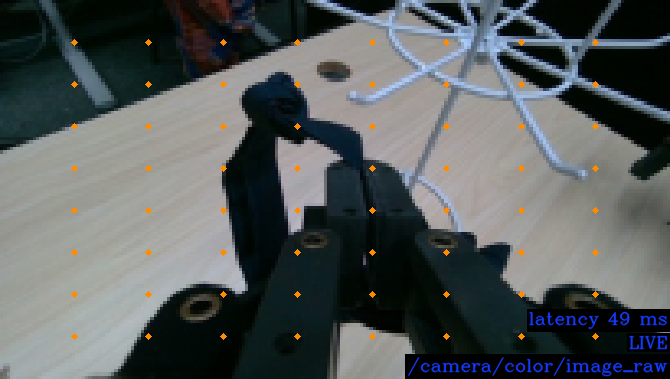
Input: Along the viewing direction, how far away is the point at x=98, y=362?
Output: 24.6cm
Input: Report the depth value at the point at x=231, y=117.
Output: 41.4cm
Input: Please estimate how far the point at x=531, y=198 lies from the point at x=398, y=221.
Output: 37.9cm
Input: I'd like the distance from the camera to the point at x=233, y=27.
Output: 94.3cm
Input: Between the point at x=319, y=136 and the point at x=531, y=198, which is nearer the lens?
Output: the point at x=319, y=136
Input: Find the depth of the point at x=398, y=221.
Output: 8.4cm
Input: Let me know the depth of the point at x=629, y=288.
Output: 34.2cm
